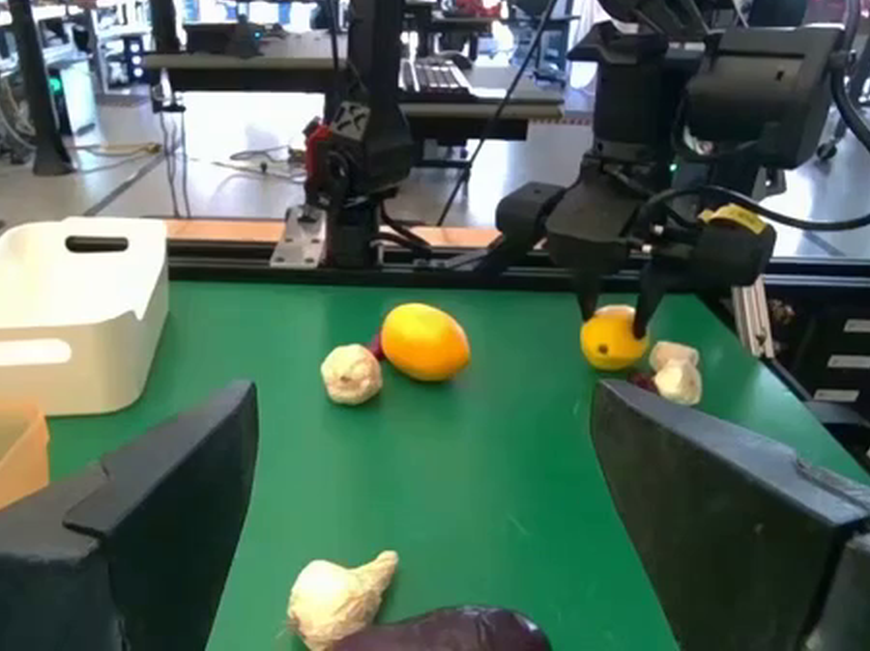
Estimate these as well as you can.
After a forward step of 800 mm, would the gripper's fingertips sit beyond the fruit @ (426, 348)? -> Yes
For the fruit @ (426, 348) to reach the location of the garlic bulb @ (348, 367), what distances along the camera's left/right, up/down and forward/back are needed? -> 58 mm to the left / 13 mm down / 23 mm back
